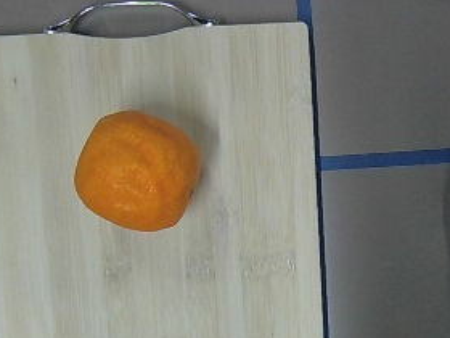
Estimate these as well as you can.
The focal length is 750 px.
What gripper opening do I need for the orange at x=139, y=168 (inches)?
Something like 2.7 in.

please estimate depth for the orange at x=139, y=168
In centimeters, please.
It's roughly 44.0 cm from the lens.

